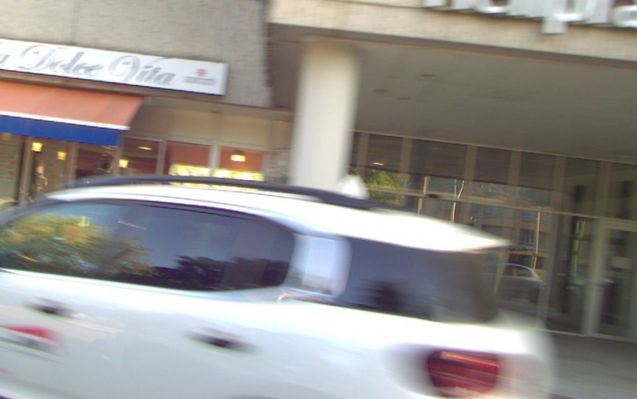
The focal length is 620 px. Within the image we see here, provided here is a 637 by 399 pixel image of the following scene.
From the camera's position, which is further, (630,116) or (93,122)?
(93,122)

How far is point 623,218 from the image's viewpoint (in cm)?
1444

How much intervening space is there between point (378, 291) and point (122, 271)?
120 cm

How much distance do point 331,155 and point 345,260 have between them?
16.3 ft

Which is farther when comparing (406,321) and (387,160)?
(387,160)

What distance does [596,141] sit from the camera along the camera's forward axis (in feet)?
38.0

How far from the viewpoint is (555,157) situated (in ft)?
44.0

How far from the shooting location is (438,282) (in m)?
2.51

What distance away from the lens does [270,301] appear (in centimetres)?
260

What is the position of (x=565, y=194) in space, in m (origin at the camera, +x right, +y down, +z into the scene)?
(5.98, -0.10, 16.49)

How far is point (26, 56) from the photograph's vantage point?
11336 mm

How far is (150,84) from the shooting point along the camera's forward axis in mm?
11446

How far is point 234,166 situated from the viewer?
14.4 m

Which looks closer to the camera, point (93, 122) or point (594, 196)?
point (93, 122)

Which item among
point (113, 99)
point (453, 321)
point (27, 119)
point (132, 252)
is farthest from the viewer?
point (113, 99)

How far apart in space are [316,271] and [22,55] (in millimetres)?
10880

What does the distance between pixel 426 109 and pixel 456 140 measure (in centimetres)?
266

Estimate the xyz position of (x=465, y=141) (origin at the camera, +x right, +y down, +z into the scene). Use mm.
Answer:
(2813, -1088, 12866)

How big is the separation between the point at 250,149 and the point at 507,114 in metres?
5.07

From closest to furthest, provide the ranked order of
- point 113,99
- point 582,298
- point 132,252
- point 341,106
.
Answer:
point 132,252
point 341,106
point 113,99
point 582,298

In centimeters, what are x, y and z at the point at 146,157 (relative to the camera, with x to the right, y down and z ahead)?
(-426, -101, 1487)

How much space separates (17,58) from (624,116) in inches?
406

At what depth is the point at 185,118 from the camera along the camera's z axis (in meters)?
12.9
